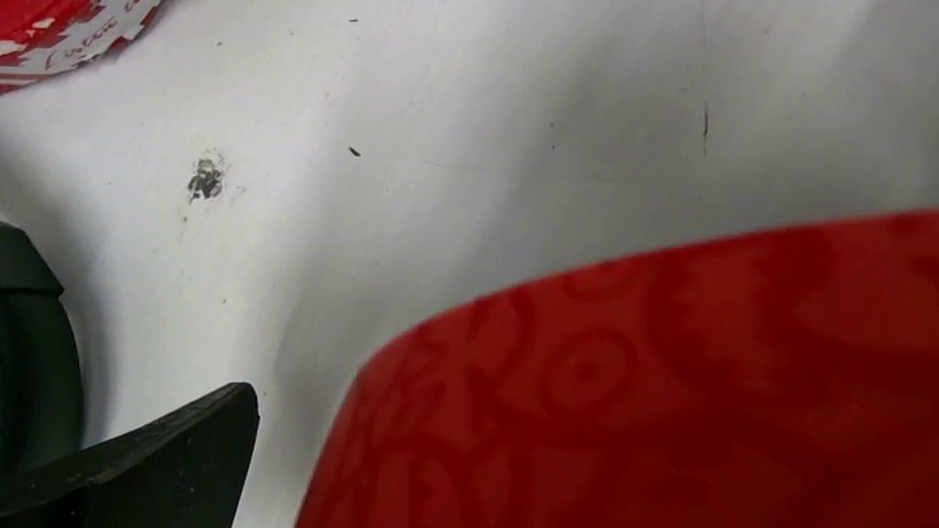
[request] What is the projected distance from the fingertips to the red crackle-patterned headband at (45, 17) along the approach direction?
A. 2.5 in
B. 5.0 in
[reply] A. 2.5 in
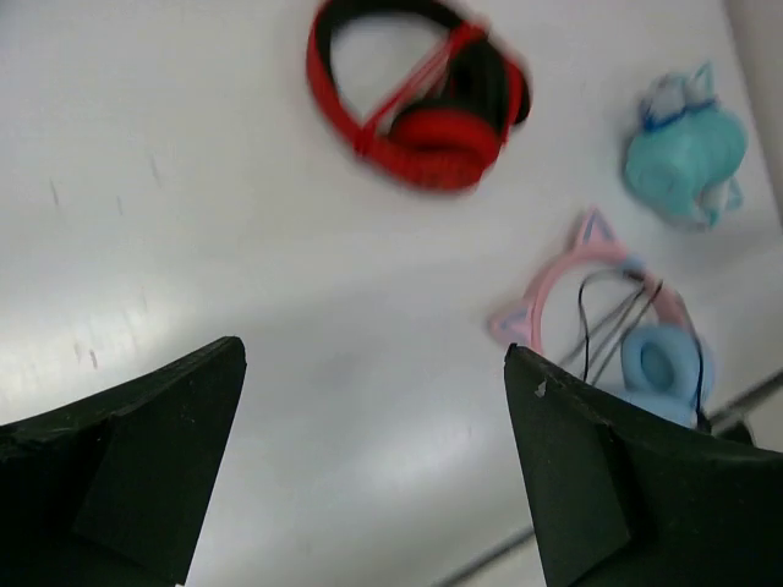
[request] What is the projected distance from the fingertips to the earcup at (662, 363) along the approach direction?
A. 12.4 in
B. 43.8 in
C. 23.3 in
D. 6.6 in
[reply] D. 6.6 in
